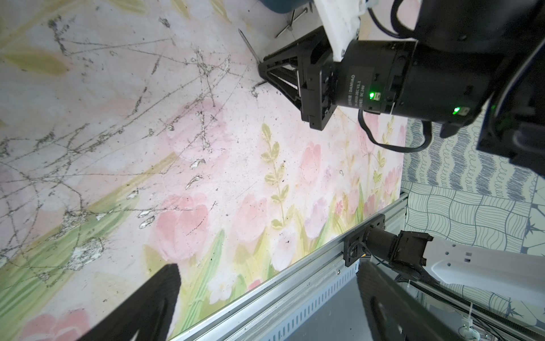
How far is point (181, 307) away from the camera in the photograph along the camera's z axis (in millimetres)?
225

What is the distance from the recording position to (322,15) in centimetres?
14.5

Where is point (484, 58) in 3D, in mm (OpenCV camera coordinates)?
(146, -68, 129)

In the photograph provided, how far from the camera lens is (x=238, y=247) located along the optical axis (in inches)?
10.39

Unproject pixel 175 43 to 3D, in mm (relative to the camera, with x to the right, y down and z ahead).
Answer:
(-91, -112, 186)

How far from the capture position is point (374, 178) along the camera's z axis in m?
0.501

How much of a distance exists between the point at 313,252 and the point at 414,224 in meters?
0.538

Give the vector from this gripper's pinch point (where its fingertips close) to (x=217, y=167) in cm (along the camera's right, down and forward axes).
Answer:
(-6.2, -4.9, 13.4)

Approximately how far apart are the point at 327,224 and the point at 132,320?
14.73 inches

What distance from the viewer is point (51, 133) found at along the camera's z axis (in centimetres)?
14.4

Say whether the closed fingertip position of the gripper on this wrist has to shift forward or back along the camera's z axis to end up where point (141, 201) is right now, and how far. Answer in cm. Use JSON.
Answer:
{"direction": "forward", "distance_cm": 9.1}

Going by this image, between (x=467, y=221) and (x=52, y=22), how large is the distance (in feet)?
2.981

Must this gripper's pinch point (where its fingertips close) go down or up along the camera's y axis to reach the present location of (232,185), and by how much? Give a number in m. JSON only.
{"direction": "up", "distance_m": 0.028}

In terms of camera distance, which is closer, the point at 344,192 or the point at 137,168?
the point at 137,168

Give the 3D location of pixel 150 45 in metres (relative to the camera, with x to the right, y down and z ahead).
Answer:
(-0.108, -0.103, 0.174)

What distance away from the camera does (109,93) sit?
162 mm

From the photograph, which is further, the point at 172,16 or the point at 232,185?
the point at 232,185

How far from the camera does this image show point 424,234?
14.82 inches

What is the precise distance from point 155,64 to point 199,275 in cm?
22.1

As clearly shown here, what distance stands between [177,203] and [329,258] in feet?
1.108

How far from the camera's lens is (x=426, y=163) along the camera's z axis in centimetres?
63.5

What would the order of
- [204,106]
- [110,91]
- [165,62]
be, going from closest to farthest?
[110,91], [165,62], [204,106]

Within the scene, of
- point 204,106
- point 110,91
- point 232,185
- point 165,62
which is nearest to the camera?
point 110,91

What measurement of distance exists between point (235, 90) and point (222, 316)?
0.923 ft

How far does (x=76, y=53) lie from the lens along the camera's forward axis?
5.78 inches

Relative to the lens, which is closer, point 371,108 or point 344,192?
point 371,108

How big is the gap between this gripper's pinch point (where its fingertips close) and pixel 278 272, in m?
0.254
